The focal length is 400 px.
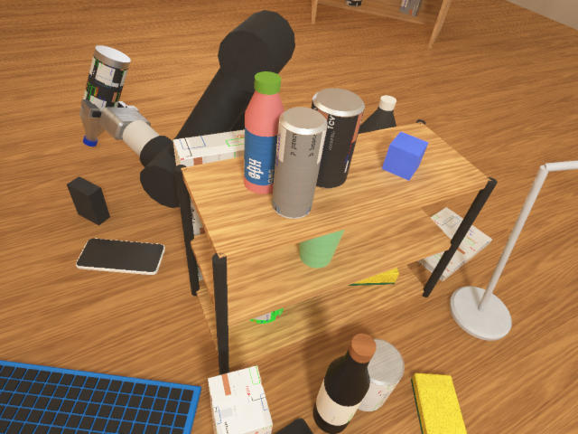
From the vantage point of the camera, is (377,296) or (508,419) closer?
(508,419)

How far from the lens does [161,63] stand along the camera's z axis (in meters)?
1.445

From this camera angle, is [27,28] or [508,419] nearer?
[508,419]

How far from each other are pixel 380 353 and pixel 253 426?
9.51 inches

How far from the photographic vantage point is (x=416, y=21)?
2.032 metres

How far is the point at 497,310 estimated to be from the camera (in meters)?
0.792

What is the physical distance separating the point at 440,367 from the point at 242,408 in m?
0.419

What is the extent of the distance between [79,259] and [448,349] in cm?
73.8

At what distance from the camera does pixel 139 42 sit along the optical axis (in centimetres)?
155.8

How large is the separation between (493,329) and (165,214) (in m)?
0.727

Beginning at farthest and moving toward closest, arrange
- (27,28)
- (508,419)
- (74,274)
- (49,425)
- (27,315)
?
1. (27,28)
2. (74,274)
3. (27,315)
4. (508,419)
5. (49,425)

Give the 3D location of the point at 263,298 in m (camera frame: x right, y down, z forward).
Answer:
(-0.038, 0.122, 0.592)

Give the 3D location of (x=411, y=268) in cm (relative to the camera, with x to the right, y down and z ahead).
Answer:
(26.8, 11.4, 87.0)

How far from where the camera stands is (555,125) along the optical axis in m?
1.403

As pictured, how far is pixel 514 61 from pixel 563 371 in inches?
60.32

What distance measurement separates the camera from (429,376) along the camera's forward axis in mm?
673

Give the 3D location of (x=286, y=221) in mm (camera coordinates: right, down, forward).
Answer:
(-3, 5, 506)

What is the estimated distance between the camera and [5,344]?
66.8 cm

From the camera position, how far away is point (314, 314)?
0.750 meters

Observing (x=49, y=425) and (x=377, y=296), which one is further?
(x=377, y=296)

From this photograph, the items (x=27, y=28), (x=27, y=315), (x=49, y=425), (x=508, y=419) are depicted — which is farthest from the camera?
(x=27, y=28)

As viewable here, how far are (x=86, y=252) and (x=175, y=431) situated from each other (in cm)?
41.1

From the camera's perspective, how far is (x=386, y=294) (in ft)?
2.621
